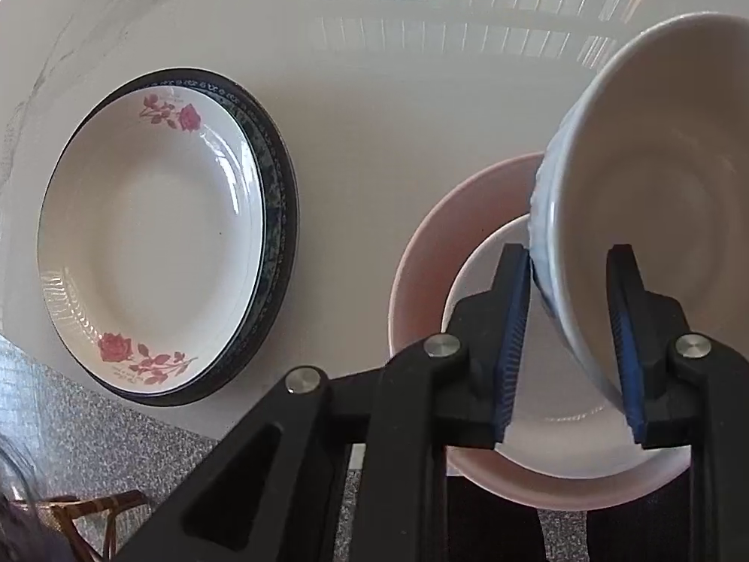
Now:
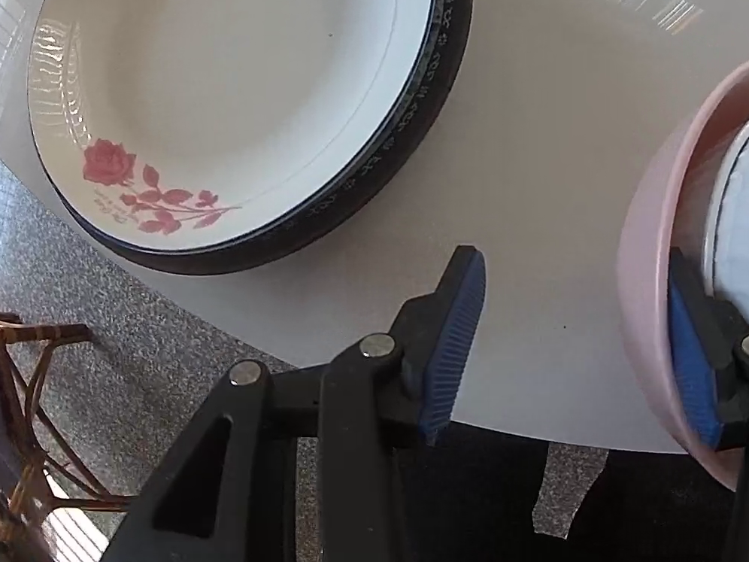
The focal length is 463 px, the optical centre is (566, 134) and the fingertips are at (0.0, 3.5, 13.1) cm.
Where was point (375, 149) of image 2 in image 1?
[260, 304]
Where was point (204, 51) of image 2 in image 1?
[152, 261]
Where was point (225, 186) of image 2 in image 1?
[187, 346]
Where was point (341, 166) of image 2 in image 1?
[240, 319]
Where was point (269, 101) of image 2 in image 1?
[199, 285]
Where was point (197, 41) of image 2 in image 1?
[145, 255]
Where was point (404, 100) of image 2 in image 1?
[263, 270]
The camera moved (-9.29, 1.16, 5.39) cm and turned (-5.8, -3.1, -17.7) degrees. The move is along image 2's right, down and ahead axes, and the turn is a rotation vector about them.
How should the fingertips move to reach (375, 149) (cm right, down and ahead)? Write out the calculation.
In image 1: (260, 304)
Lens distortion: too large to triangulate
Depth by eye ≈ 12.6 cm
Right of the camera ≈ -5.5 cm
Down from the camera ≈ 0.4 cm
Offset = (right, down, depth) − fingertips = (-5.5, 0.4, 12.6) − (0.0, 3.5, 13.1) = (-5.5, -3.1, -0.5) cm
Between the fingers? no
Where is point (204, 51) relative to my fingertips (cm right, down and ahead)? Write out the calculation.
In image 1: (152, 261)
Lens distortion: too large to triangulate
Depth by eye ≈ 13.5 cm
Right of the camera ≈ -13.8 cm
Down from the camera ≈ -3.2 cm
Offset = (right, down, depth) − fingertips = (-13.8, -3.2, 13.5) − (0.0, 3.5, 13.1) = (-13.8, -6.7, 0.4) cm
Between the fingers? no
